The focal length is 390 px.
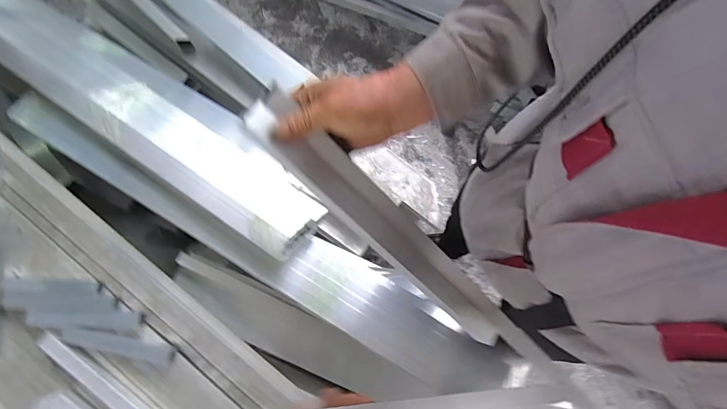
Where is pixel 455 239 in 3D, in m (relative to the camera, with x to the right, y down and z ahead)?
(0.286, 0.108, 1.208)

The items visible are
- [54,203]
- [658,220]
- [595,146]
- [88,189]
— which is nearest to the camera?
[658,220]

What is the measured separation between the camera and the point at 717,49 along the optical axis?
174 mm

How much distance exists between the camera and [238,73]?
1009 mm

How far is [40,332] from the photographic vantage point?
0.66 m

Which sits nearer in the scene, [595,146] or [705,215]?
[705,215]

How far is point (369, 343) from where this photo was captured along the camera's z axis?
78.9 centimetres

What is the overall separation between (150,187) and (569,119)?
0.81 meters

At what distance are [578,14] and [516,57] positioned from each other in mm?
115

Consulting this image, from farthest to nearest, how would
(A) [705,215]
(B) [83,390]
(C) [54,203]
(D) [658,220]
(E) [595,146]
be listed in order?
(C) [54,203]
(B) [83,390]
(E) [595,146]
(D) [658,220]
(A) [705,215]

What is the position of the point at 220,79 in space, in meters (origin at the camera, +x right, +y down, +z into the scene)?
(-0.374, -0.328, 1.014)

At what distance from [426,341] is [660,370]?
62.8 centimetres

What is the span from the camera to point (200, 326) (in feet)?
2.23

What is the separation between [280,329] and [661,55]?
0.81 meters

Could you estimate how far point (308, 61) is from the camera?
1475 mm

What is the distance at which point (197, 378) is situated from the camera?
66.1cm

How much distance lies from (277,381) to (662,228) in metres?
0.63

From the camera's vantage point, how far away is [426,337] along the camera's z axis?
0.83 m

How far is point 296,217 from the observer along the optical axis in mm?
762

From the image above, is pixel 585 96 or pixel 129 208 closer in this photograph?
pixel 585 96

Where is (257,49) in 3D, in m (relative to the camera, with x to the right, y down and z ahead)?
(-0.273, -0.399, 0.996)

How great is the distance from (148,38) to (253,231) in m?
0.65

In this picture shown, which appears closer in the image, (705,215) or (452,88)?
(705,215)
